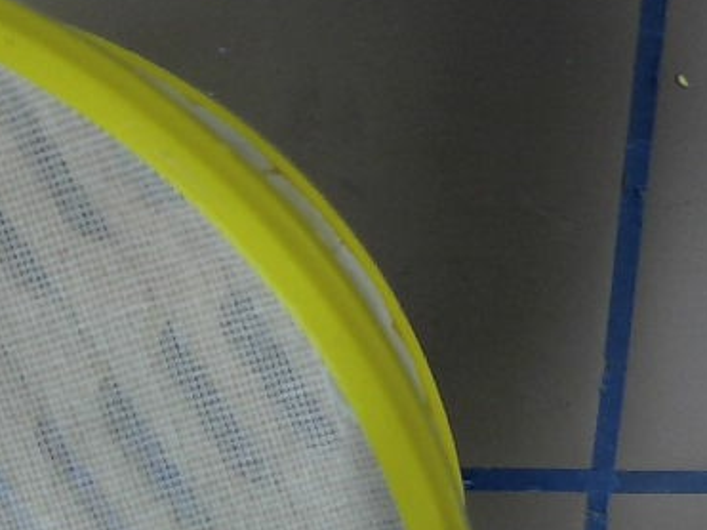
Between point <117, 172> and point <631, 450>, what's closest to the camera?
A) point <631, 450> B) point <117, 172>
B
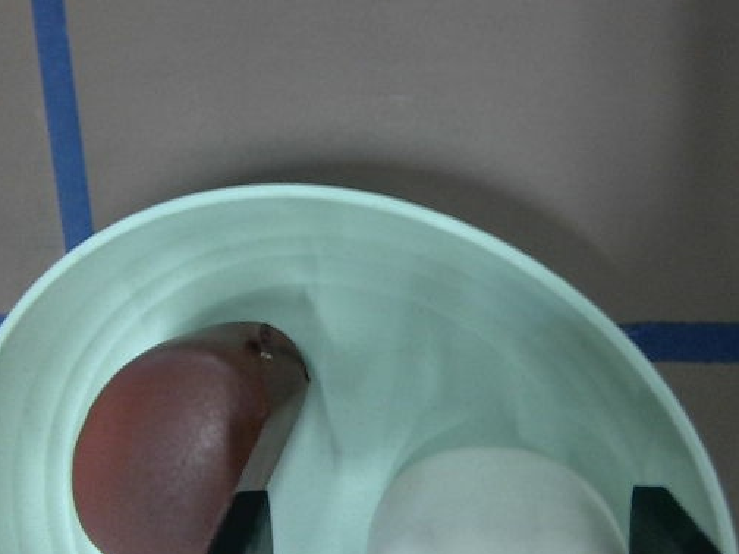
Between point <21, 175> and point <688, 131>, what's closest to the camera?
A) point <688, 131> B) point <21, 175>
A
